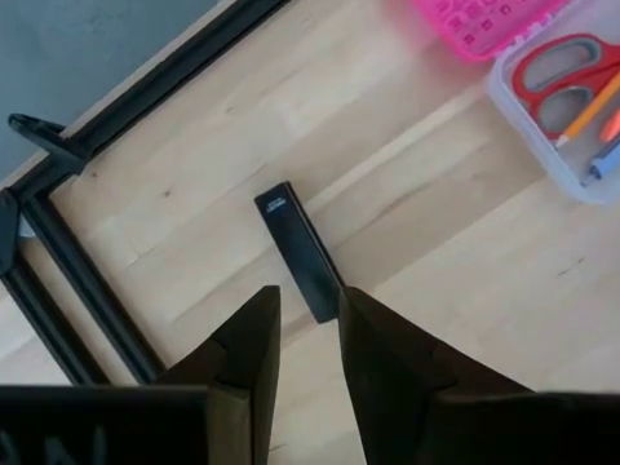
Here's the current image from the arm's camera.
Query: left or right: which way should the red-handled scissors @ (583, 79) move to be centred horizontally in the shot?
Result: left
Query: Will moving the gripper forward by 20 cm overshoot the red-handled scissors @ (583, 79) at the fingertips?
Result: No
